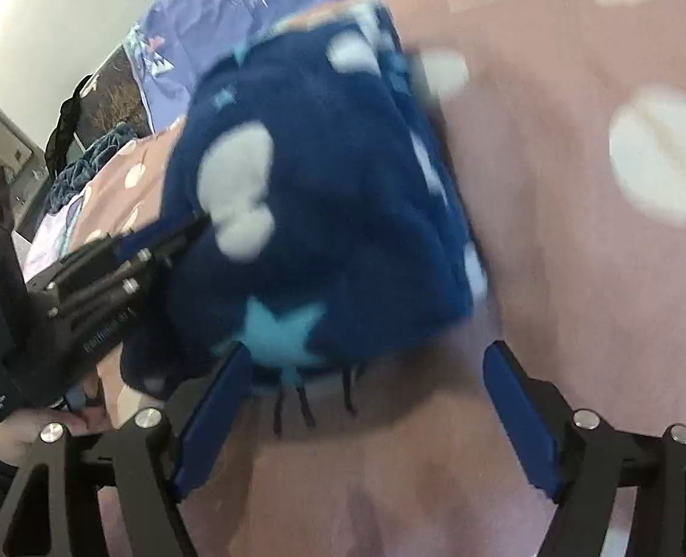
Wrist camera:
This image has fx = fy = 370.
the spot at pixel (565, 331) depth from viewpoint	0.100 m
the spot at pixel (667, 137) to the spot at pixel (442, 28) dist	0.222 m
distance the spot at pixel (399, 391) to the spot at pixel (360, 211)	0.071 m
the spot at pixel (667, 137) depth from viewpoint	0.096 m
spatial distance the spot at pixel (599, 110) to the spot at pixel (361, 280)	0.129 m
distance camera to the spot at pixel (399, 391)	0.140 m
